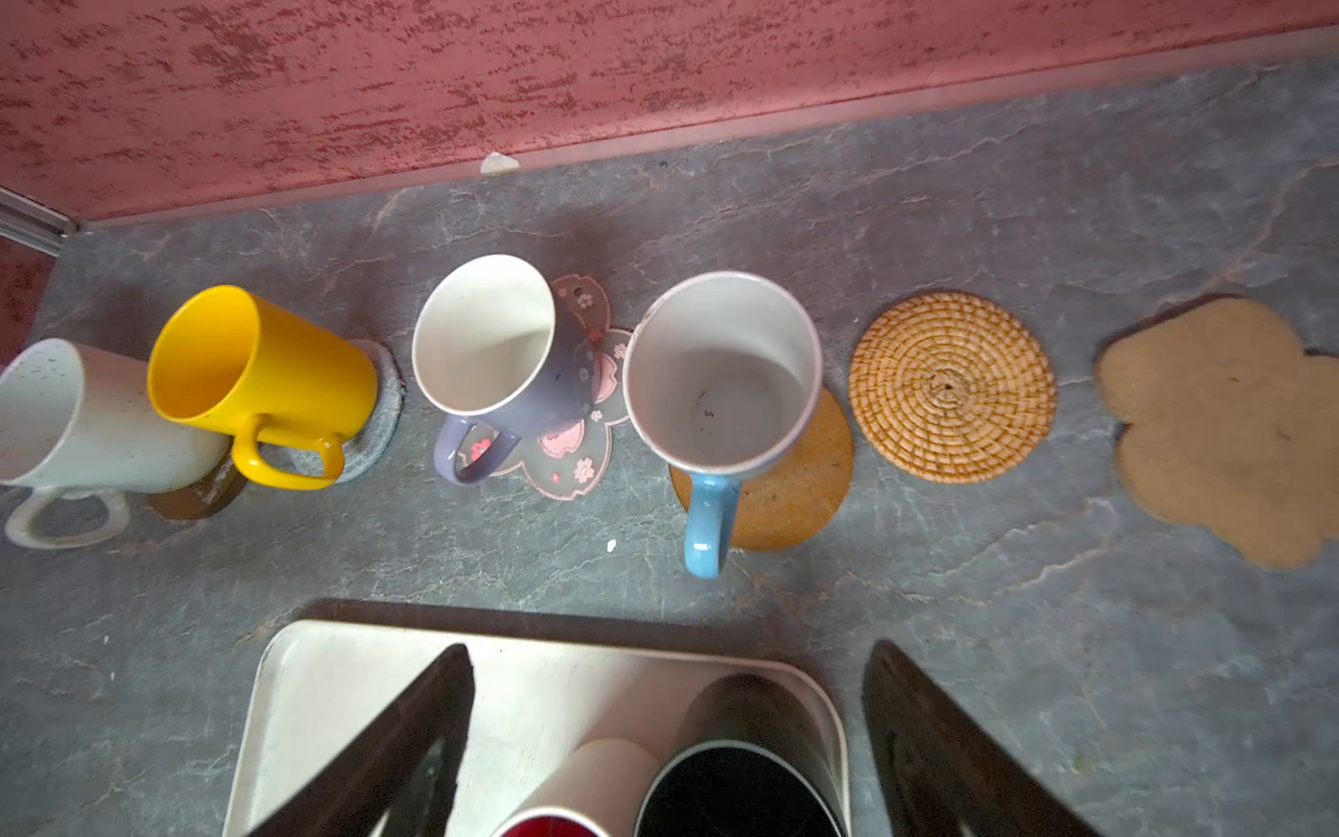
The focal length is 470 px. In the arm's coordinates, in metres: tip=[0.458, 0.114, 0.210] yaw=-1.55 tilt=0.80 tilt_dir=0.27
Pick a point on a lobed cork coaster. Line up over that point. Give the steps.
Lobed cork coaster: at (792, 498)
Going straight down, the gripper lands at: (742, 607)
Offset right in the image ≈ 0.032 m
Offset up in the image ≈ 0.057 m
Image right, in the arm's axes = (cos(yaw), sin(yaw)) = (cos(-1.55), sin(-1.55)) = (0.021, -1.000)
Image up, in the arm's axes = (-sin(yaw), cos(yaw)) = (1.000, 0.021)
Move = offset right × image right + offset up × image up = 0.032 × (0.021, -1.000) + 0.057 × (1.000, 0.021) = (0.058, -0.031) m
Target = tip + move = (0.458, 0.114) + (0.058, -0.031) = (0.516, 0.083) m
Distance to move = √(0.058² + (-0.031)²) = 0.066 m
Lined up already (within 0.02 m)? 0.066 ≥ 0.02, so no
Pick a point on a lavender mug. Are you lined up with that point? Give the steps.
Lavender mug: at (518, 399)
Going straight down, the gripper lands at: (742, 607)
Offset right in the image ≈ -0.104 m
Offset up in the image ≈ 0.097 m
Image right, in the arm's axes = (cos(yaw), sin(yaw)) = (cos(-1.55), sin(-1.55)) = (0.021, -1.000)
Image up, in the arm's axes = (-sin(yaw), cos(yaw)) = (1.000, 0.021)
Move = offset right × image right + offset up × image up = -0.104 × (0.021, -1.000) + 0.097 × (1.000, 0.021) = (0.095, 0.106) m
Target = tip + move = (0.458, 0.114) + (0.095, 0.106) = (0.553, 0.220) m
Distance to move = √(0.095² + 0.106²) = 0.142 m
Lined up (within 0.02 m)? 0.142 ≥ 0.02, so no
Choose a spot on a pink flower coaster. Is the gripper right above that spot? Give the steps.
Pink flower coaster: at (565, 460)
Going straight down, the gripper lands at: (742, 607)
Offset right in the image ≈ -0.116 m
Offset up in the image ≈ 0.085 m
Image right, in the arm's axes = (cos(yaw), sin(yaw)) = (cos(-1.55), sin(-1.55)) = (0.021, -1.000)
Image up, in the arm's axes = (-sin(yaw), cos(yaw)) = (1.000, 0.021)
Move = offset right × image right + offset up × image up = -0.116 × (0.021, -1.000) + 0.085 × (1.000, 0.021) = (0.083, 0.118) m
Target = tip + move = (0.458, 0.114) + (0.083, 0.118) = (0.541, 0.232) m
Distance to move = √(0.083² + 0.118²) = 0.144 m
Lined up (within 0.02 m)? 0.144 ≥ 0.02, so no
